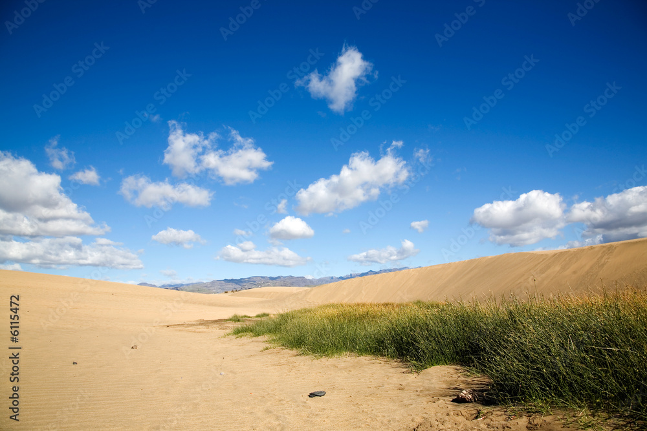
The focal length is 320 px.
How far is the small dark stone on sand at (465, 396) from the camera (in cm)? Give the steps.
Endpoints: (453, 399), (477, 398)
Physical size ≈ 30.8 cm
Size in the image = √((477 - 453)² + (399 - 398)²) = 24 px
Depth = focal length · physical size / size in the image = 320 · 30.8 / 24 = 410.7 cm
